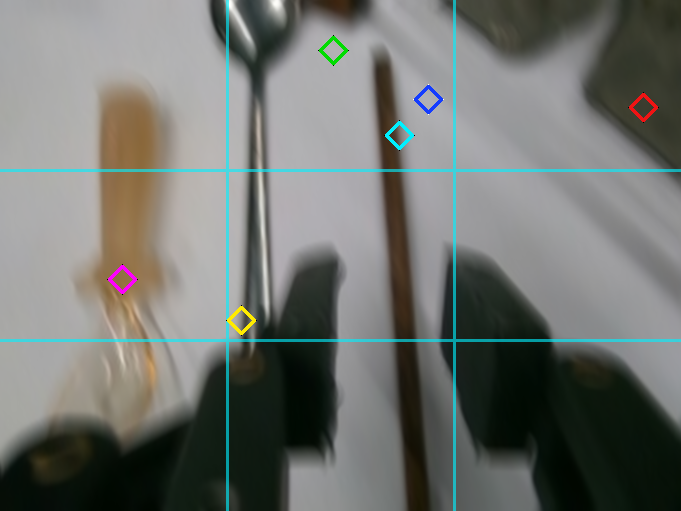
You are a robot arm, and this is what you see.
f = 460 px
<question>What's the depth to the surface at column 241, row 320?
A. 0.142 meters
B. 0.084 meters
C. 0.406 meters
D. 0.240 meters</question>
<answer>A</answer>
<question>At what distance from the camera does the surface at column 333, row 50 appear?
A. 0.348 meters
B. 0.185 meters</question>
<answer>B</answer>
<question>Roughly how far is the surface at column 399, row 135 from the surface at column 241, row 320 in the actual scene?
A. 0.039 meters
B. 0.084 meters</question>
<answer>B</answer>
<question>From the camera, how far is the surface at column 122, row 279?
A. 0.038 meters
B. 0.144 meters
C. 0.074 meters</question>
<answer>B</answer>
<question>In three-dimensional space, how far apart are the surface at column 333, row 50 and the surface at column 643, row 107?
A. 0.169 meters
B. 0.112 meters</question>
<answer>B</answer>
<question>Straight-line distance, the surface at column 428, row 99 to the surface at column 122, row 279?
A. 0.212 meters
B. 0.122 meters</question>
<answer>B</answer>
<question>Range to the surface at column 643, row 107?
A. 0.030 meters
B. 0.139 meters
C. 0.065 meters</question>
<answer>B</answer>
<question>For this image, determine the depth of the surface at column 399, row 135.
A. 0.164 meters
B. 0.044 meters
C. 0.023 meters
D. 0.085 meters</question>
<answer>A</answer>
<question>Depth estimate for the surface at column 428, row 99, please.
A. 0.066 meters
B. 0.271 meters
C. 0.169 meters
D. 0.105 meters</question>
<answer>C</answer>
